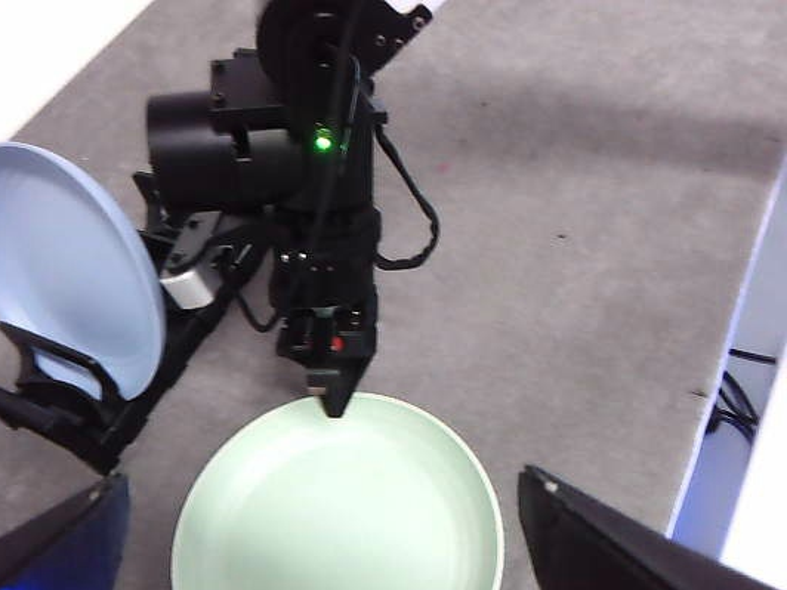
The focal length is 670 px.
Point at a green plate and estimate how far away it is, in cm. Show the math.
Pixel: (338, 547)
Opposite edges: (173, 551), (502, 551)
Size in the image = 502 - 173 = 329 px
True size ~ 19.4 cm
Distance from the camera = focal length * true size / size in the image = 670 * 19.4 / 329 = 39.5 cm
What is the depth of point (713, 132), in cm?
54.4
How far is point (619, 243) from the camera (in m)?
0.51
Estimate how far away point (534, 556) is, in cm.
12.3
